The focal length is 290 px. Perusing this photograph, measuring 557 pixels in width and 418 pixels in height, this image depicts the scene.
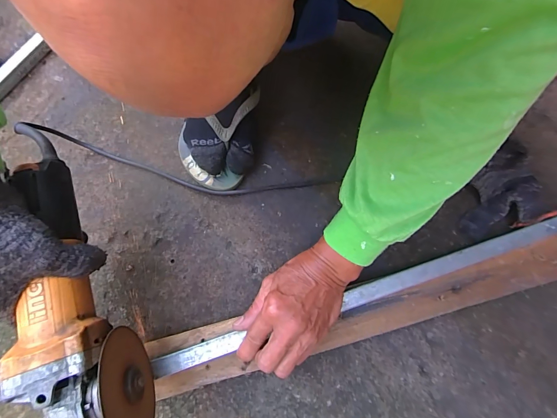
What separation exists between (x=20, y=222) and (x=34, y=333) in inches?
3.70

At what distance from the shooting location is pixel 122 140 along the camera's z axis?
1.465 ft

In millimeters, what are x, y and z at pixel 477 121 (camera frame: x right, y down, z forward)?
(132, -58, 194)

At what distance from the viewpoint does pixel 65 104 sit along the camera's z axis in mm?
465

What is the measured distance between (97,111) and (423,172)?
47.9cm

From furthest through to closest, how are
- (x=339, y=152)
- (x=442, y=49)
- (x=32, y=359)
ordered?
(x=339, y=152), (x=32, y=359), (x=442, y=49)

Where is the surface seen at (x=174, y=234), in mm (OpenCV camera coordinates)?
(-142, 34, 404)

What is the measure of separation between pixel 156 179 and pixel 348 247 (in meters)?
0.29

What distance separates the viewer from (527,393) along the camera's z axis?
1.116ft

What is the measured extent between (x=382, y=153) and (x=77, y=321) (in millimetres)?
305

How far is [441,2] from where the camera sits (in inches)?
7.41

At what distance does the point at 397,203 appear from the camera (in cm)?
24.7

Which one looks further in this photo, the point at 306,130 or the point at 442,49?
the point at 306,130

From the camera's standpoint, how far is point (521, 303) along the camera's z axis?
1.237 ft

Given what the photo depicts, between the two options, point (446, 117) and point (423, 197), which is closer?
point (446, 117)

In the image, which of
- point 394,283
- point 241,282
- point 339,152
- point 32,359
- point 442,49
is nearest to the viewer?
point 442,49

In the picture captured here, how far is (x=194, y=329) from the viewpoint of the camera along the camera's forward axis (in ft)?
1.15

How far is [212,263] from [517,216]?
0.41 metres

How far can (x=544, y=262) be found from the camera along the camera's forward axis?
37.9cm

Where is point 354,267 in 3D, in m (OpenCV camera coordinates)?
(0.079, 0.061, 0.308)

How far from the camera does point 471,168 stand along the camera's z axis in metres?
0.22

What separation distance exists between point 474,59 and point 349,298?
10.19 inches
